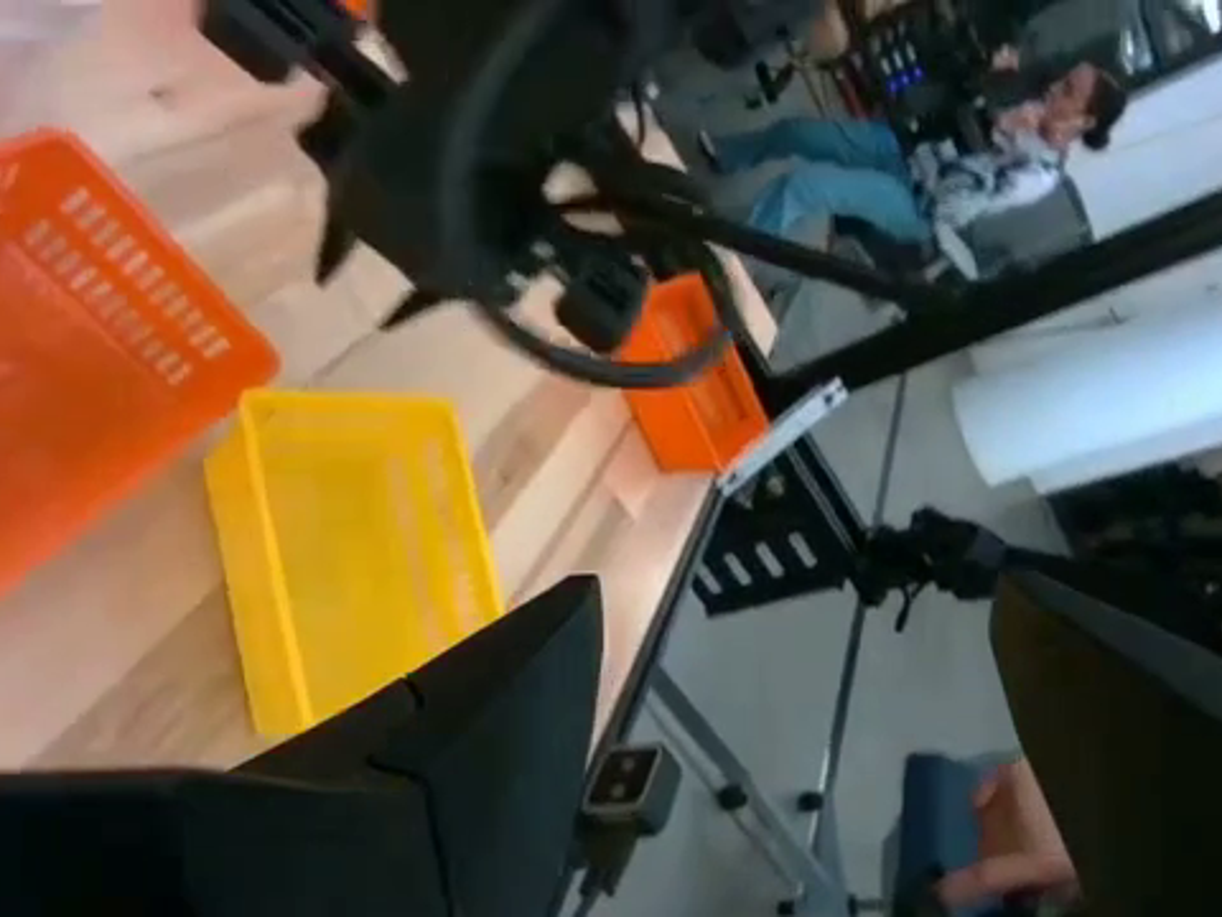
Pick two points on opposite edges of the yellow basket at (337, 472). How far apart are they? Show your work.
Physical size ≈ 11.6 cm
Opposite edges: (226, 571), (481, 521)
Size in pixels = sqrt((481 - 226)^2 + (571 - 521)^2) = 260 px
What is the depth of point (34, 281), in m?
0.330
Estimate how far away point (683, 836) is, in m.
1.922
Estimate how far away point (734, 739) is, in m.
2.243
